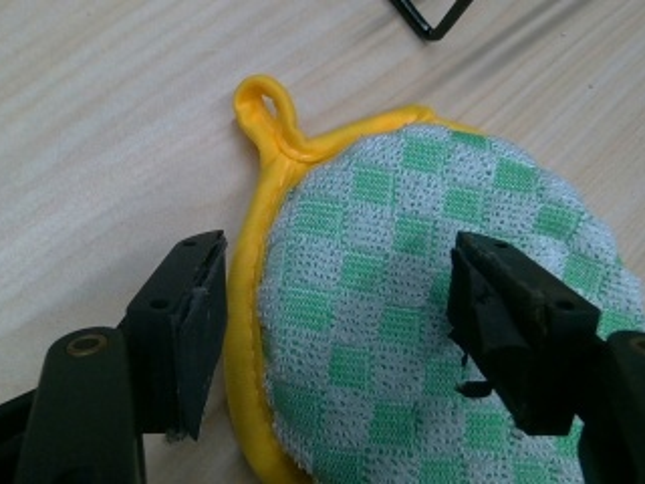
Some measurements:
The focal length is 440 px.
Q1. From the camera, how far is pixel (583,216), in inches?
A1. Depth: 4.7 in.

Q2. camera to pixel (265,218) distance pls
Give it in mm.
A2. It's 118 mm away.

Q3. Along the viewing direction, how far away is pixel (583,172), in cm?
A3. That's 16.3 cm.

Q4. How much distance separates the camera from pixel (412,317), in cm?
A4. Roughly 10.8 cm from the viewpoint.

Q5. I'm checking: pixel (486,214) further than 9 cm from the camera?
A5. Yes.

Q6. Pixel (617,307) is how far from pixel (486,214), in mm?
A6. Straight line: 42 mm.

